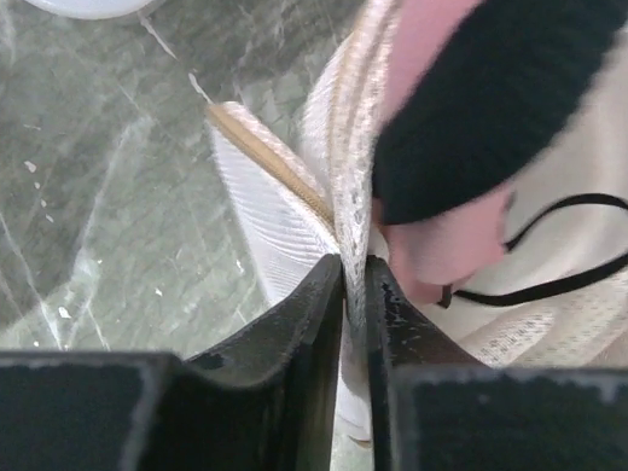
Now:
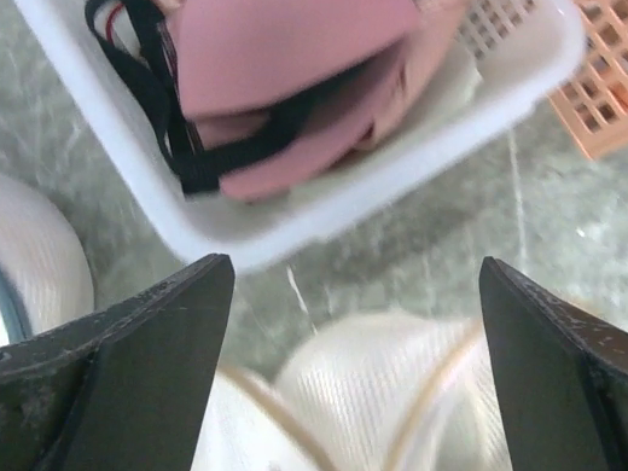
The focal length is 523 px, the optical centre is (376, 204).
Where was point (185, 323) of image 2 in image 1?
on the gripper
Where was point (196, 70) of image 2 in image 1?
out of view
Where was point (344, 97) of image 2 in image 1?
out of view
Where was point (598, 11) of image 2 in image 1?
out of view
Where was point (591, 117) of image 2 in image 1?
out of view
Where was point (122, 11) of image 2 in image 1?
out of view
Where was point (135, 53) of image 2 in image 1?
out of view
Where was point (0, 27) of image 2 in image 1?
out of view
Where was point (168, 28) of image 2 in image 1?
out of view
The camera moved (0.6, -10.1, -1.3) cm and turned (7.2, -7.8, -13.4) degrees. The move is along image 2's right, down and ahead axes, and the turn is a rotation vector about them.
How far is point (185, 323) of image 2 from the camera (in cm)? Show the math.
Match in image 1: it moves with the camera, so can't triangulate
Depth by eye ~ 11.4 cm
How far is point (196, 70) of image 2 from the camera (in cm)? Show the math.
Match in image 1: out of view, so can't triangulate
Depth by eye ~ 26.0 cm
